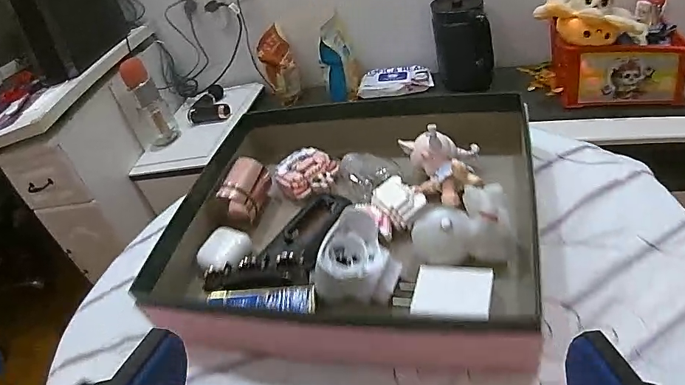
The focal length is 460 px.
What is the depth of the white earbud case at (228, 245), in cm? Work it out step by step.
Actual size ≈ 4.7 cm
Edge pixels: (204, 271), (243, 231)
Size in the image = √((243 - 204)² + (271 - 231)²) = 56 px
Depth = focal length · actual size / size in the image = 460 · 4.7 / 56 = 38.6 cm
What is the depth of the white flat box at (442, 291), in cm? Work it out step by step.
Actual size ≈ 4.9 cm
Edge pixels: (415, 289), (491, 295)
Size in the image = √((491 - 415)² + (295 - 289)²) = 76 px
Depth = focal length · actual size / size in the image = 460 · 4.9 / 76 = 29.7 cm
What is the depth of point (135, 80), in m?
1.024
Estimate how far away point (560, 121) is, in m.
0.945
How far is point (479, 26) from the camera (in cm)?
96.4
